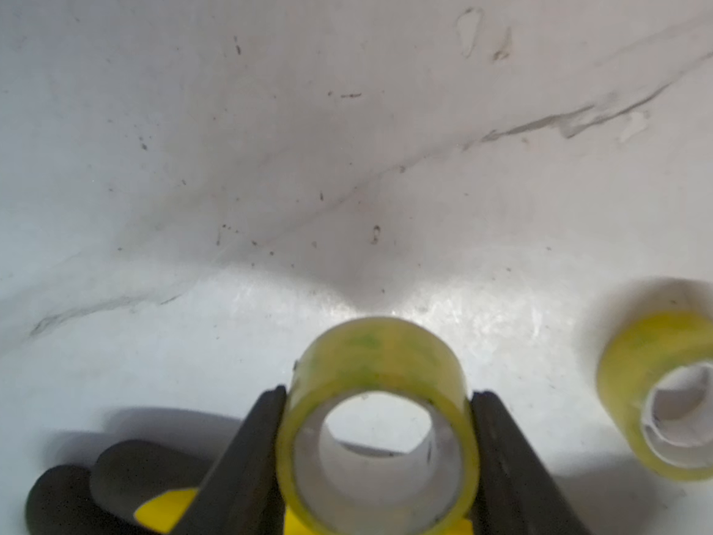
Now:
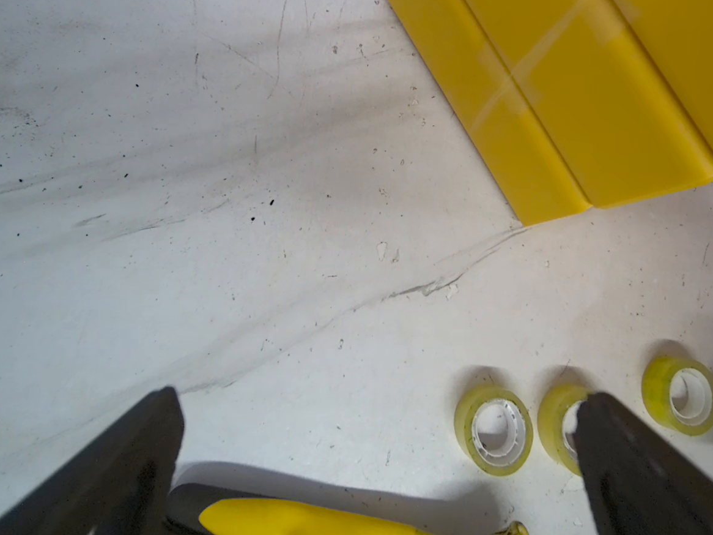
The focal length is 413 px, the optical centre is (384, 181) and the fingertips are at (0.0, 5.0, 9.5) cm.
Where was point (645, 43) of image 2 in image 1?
out of view
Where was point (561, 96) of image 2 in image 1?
out of view
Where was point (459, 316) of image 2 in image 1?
[641, 181]
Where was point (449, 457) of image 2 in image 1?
[579, 421]
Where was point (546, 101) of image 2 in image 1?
out of view
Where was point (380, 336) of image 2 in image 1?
[458, 220]
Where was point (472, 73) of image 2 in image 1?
out of view
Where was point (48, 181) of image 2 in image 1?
out of view
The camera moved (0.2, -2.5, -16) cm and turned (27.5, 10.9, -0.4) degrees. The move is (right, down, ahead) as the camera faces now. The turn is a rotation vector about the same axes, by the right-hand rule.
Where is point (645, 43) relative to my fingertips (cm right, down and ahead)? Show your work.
Match in image 1: out of view, so can't triangulate
Depth by eye ≈ 16.3 cm
Right of the camera ≈ 10.3 cm
Down from the camera ≈ -5.1 cm
Offset = (right, down, depth) - fingertips = (10.3, -5.1, 16.3) - (0.0, 5.0, 9.5) = (10.3, -10.1, 6.8) cm
Between the fingers? no
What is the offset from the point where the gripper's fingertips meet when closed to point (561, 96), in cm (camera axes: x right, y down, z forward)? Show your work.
Match in image 1: out of view, so can't triangulate
Depth by eye ≈ 21.0 cm
Right of the camera ≈ 9.0 cm
Down from the camera ≈ -4.1 cm
Offset = (right, down, depth) - fingertips = (9.0, -4.1, 21.0) - (0.0, 5.0, 9.5) = (9.0, -9.1, 11.5) cm
Between the fingers? no
